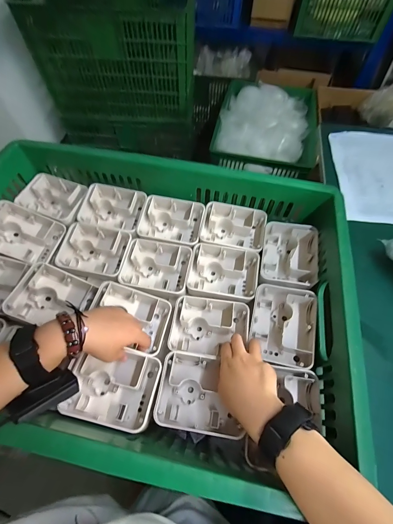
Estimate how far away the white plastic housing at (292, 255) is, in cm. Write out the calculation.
Edge pixels: (289, 223), (289, 287)
Physical size: about 12.6 cm
Size in pixels = 287 - 223 = 64 px
Focal length: about 250 px
Distance = focal length * physical size / size in pixels = 250 * 12.6 / 64 = 49.2 cm
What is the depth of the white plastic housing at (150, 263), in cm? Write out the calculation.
Edge pixels: (122, 263), (186, 274)
Physical size: about 12.9 cm
Size in pixels = sqrt((186 - 122)^2 + (274 - 263)^2) = 65 px
Distance = focal length * physical size / size in pixels = 250 * 12.9 / 65 = 49.6 cm
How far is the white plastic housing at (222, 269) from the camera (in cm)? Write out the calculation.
Edge pixels: (189, 268), (258, 277)
Physical size: about 13.6 cm
Size in pixels = sqrt((258 - 189)^2 + (277 - 268)^2) = 70 px
Distance = focal length * physical size / size in pixels = 250 * 13.6 / 70 = 48.6 cm
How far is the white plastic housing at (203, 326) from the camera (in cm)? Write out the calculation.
Edge pixels: (171, 321), (248, 332)
Physical size: about 13.4 cm
Size in pixels = sqrt((248 - 171)^2 + (332 - 321)^2) = 78 px
Distance = focal length * physical size / size in pixels = 250 * 13.4 / 78 = 42.9 cm
